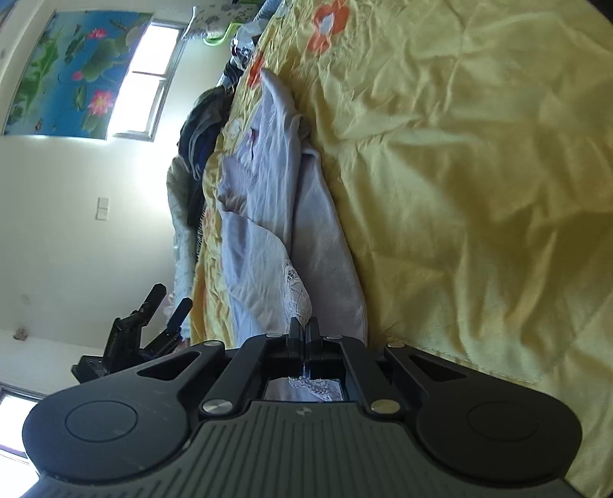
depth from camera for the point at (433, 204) The point at (433, 204) is at a depth of 12.7cm.
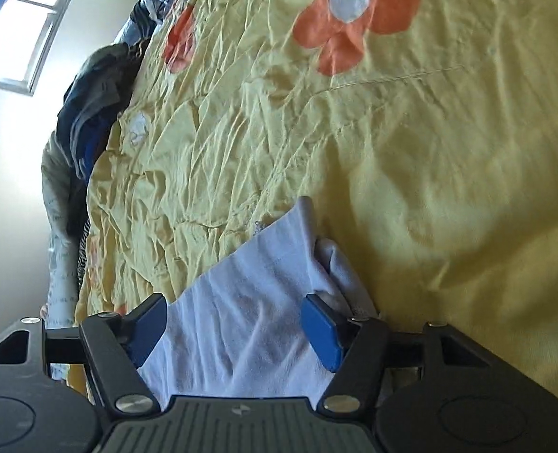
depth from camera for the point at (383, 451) The point at (383, 451) is at a depth of 4.8cm.
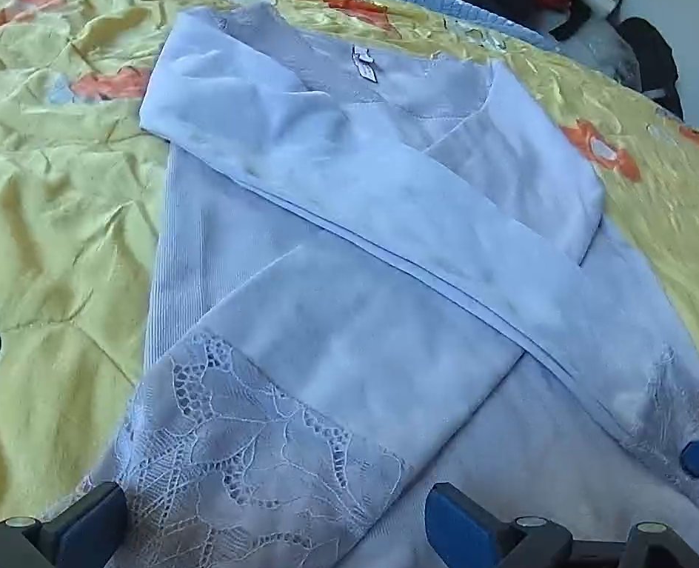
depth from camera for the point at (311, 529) The point at (311, 529) is at a depth of 14.6cm.
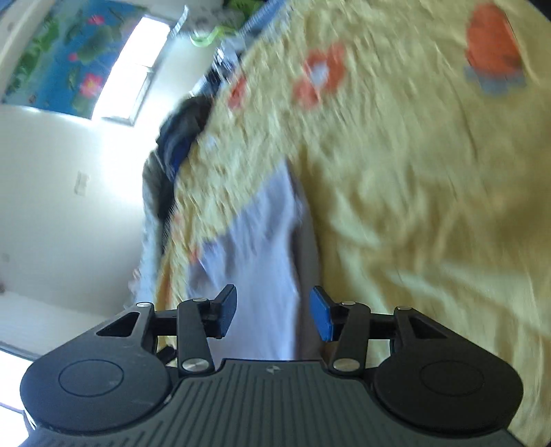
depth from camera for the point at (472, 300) The point at (472, 300) is at a depth of 9.9cm.
